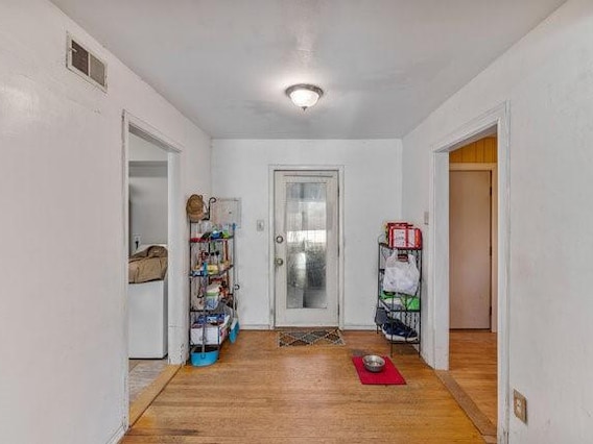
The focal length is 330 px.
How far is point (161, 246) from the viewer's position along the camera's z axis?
3789 mm

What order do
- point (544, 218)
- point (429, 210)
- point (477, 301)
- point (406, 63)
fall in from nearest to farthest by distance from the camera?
point (544, 218) → point (406, 63) → point (429, 210) → point (477, 301)

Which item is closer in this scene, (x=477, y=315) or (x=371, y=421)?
(x=371, y=421)

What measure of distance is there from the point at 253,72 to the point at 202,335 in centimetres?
236

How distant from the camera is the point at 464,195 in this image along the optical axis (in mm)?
3871

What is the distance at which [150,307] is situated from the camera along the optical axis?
10.3 ft

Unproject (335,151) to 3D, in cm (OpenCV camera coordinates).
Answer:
(48, -86, 396)

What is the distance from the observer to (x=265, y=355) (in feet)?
10.7

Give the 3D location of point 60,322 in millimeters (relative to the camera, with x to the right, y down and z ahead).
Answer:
(-1101, 470, 1537)

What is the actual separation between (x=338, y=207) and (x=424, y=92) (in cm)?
179

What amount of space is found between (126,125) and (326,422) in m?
2.37

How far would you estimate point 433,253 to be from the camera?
2991 mm

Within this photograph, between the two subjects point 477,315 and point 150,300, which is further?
point 477,315

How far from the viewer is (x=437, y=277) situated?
299cm

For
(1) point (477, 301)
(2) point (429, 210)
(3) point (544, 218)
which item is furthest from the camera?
(1) point (477, 301)

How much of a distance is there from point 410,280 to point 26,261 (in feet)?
9.41

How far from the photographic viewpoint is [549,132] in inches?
60.2

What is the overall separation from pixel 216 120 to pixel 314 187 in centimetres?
142

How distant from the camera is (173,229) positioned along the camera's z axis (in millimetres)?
3080

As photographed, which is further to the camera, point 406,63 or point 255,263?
point 255,263

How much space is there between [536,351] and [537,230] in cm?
62

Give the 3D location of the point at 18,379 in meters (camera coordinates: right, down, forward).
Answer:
(-1.11, 0.63, 1.32)

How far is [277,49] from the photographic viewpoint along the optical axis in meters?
1.85
